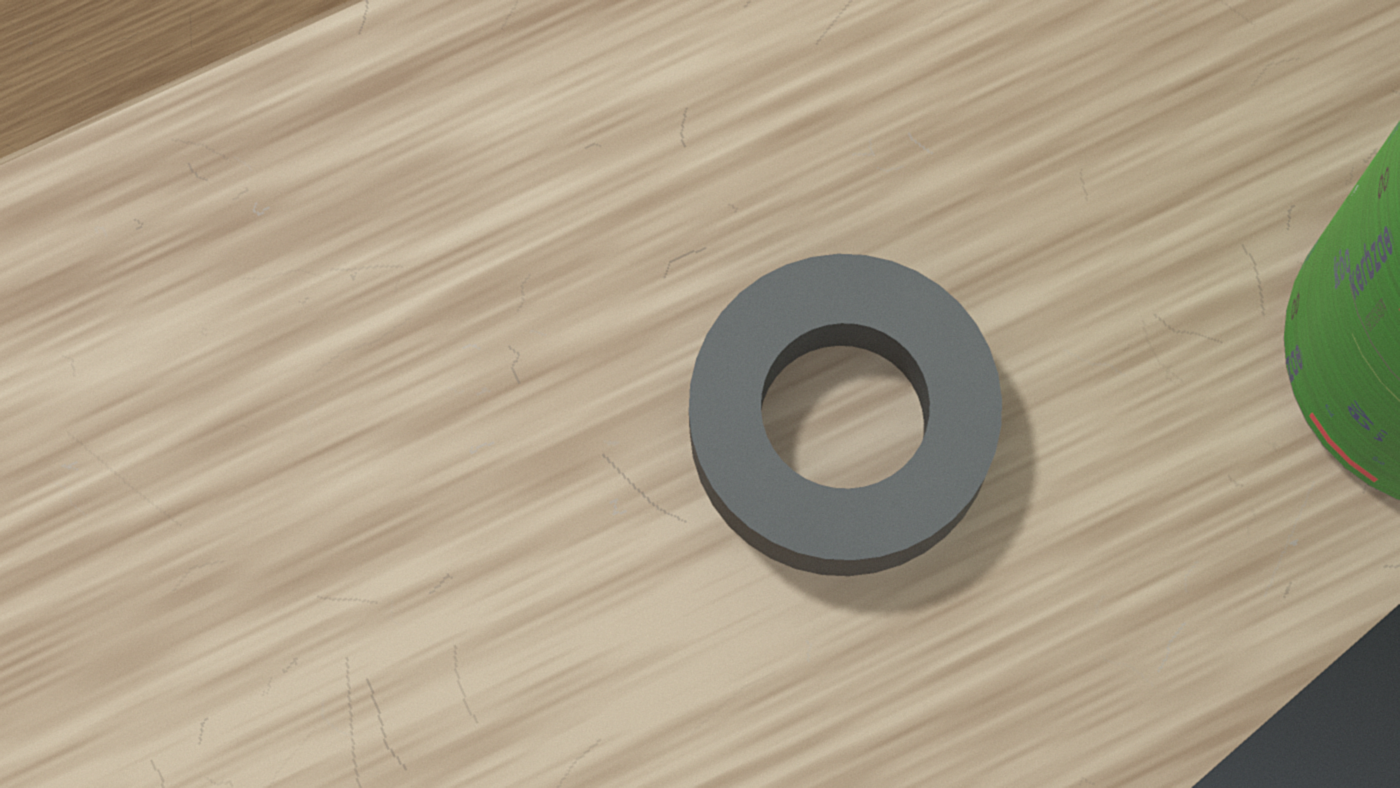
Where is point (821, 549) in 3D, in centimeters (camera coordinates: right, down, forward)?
(2.3, 2.9, 62.0)

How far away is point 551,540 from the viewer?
0.640 metres

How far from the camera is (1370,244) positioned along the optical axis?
1.830 ft

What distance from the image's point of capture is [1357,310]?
22.66 inches

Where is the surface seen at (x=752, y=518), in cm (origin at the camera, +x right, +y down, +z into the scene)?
(1.0, 2.3, 62.1)

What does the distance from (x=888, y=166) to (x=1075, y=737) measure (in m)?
0.118

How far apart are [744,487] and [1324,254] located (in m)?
0.116

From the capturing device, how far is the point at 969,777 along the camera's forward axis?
2.065 feet

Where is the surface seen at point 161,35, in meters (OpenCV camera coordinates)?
(-0.239, -0.159, 1.468)

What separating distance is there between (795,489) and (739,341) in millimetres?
30

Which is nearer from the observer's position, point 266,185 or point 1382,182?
point 1382,182

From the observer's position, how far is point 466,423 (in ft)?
2.115

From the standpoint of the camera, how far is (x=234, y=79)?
2.165 ft

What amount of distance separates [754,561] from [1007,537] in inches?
1.93

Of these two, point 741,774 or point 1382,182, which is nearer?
point 1382,182

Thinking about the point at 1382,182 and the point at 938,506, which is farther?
the point at 938,506

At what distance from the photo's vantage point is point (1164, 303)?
0.649 meters

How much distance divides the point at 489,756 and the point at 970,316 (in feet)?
0.407

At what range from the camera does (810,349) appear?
64.5 centimetres

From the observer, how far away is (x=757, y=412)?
625 mm

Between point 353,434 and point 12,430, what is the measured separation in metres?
0.067
